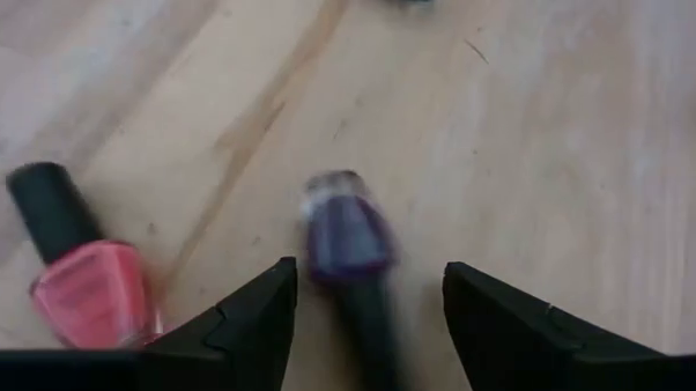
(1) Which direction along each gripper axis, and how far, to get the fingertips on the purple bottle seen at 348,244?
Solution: Should be 0.006m left, 0.014m up and 0.009m back.
